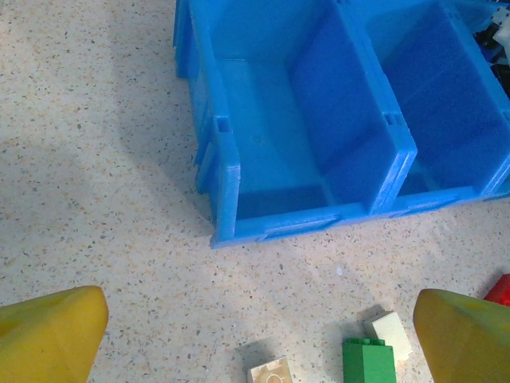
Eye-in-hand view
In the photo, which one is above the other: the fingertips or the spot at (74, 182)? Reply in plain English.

The spot at (74, 182) appears above the fingertips in the photo.

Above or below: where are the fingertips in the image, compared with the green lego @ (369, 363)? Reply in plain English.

The fingertips appear above the green lego @ (369, 363) in the image.

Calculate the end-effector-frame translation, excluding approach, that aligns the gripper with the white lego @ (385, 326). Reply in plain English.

Along its own axes, the gripper should go toward the white lego @ (385, 326) by 12 cm to the right and 17 cm down.

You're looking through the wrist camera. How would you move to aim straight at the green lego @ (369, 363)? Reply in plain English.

To point right at the green lego @ (369, 363), I need to shift 9 cm to the right and 18 cm down.

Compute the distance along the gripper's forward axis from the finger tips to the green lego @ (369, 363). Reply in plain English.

Looking down the gripper's axis, the fingertips are behind the green lego @ (369, 363) by 10 cm.

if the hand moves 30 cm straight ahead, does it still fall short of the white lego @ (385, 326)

No.

